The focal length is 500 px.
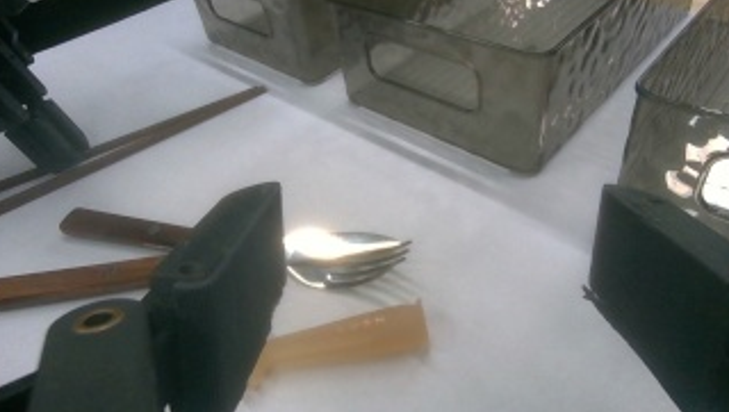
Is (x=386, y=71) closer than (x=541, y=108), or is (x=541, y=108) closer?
(x=541, y=108)

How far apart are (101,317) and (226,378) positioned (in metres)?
0.018

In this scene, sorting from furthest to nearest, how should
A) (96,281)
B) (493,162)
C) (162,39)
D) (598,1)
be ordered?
(162,39) > (598,1) > (493,162) > (96,281)

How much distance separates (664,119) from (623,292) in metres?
0.130

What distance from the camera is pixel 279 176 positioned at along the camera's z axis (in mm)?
307

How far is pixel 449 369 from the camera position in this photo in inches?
7.99

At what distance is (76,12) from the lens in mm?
554

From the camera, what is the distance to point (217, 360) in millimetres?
69

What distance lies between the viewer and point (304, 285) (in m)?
0.244

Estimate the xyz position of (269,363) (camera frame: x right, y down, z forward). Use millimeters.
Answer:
(-39, 65, 211)

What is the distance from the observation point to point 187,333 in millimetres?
67

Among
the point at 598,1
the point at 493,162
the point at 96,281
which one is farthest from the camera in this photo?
the point at 598,1

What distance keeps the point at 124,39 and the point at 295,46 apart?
23.1 cm

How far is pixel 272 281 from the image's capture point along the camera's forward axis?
0.294 feet

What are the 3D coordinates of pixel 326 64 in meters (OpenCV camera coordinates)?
(-0.028, -0.108, 0.375)

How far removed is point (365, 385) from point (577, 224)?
13.2 centimetres

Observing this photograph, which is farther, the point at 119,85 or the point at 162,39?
the point at 162,39

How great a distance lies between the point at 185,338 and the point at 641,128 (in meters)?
0.197

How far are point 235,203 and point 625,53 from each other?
29.9 centimetres

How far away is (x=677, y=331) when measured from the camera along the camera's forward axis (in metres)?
0.076

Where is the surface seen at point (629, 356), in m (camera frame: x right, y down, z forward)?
(0.107, 0.060, 0.195)

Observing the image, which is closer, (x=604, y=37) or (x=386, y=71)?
(x=604, y=37)

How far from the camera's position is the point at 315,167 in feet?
1.009
